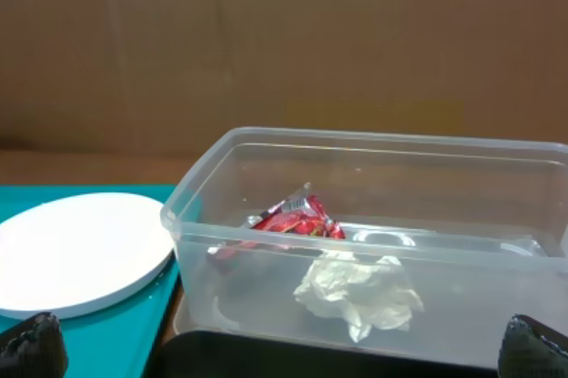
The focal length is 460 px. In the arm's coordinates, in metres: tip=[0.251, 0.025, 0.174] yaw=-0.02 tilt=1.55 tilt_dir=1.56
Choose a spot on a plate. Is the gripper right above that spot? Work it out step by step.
Plate: at (66, 250)
Going straight down, the gripper lands: below the image
Error right in the image ≈ -0.210 m
Error up in the image ≈ 0.285 m
Image right, in the arm's axes = (cos(yaw), sin(yaw)) = (cos(-0.02), sin(-0.02)) = (1.000, -0.020)
Image up, in the arm's axes = (-sin(yaw), cos(yaw)) = (0.020, 1.000)
Move = error right × image right + error up × image up = -0.210 × (1.000, -0.020) + 0.285 × (0.020, 1.000) = (-0.204, 0.289) m
Target = tip + move = (0.251, 0.025) + (-0.204, 0.289) = (0.047, 0.314) m
Distance to move = √((-0.204)² + 0.289²) = 0.354 m
Lined up (within 0.02 m)? 0.354 ≥ 0.02, so no
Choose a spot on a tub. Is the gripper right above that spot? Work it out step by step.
Tub: at (425, 270)
Going straight down, the gripper lands: below the image
Error right in the image ≈ 0.085 m
Error up in the image ≈ 0.152 m
Image right, in the arm's axes = (cos(yaw), sin(yaw)) = (cos(-0.02), sin(-0.02)) = (1.000, -0.020)
Image up, in the arm's axes = (-sin(yaw), cos(yaw)) = (0.020, 1.000)
Move = error right × image right + error up × image up = 0.085 × (1.000, -0.020) + 0.152 × (0.020, 1.000) = (0.088, 0.150) m
Target = tip + move = (0.251, 0.025) + (0.088, 0.150) = (0.339, 0.175) m
Distance to move = √(0.088² + 0.150²) = 0.174 m
Lined up (within 0.02 m)? 0.174 ≥ 0.02, so no
